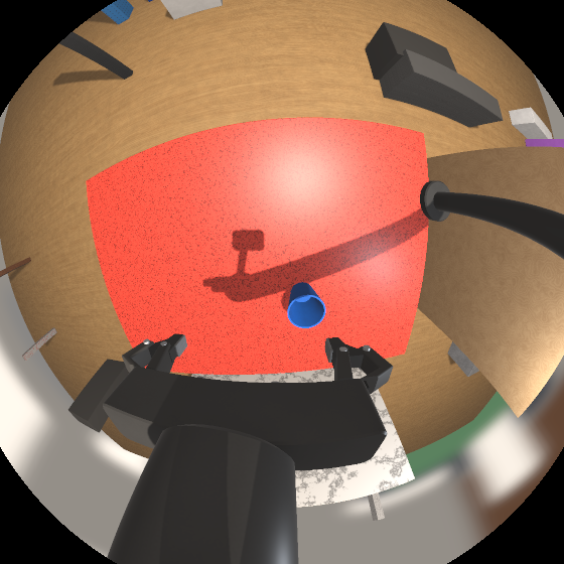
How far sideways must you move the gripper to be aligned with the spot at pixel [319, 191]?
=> Right by 9 cm.
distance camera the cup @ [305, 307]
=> 39 cm.
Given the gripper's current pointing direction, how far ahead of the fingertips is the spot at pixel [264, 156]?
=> 24 cm.
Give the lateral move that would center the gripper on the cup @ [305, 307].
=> Right by 7 cm.
